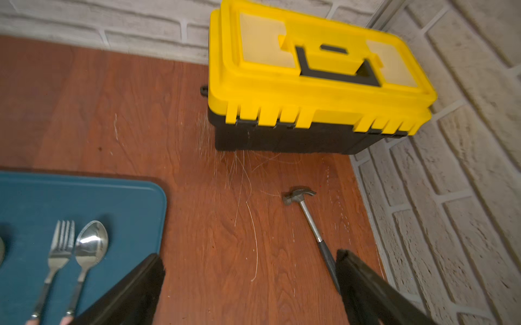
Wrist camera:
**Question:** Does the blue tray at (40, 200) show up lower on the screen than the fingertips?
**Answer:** No.

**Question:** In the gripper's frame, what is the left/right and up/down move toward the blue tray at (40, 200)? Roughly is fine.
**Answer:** Go 30 cm left and 7 cm down.

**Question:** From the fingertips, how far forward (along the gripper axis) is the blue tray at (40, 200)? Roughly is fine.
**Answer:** That'd be 14 cm.

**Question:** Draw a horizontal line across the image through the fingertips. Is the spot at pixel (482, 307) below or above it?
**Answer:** In the image, the spot at pixel (482, 307) is below the fingertips.

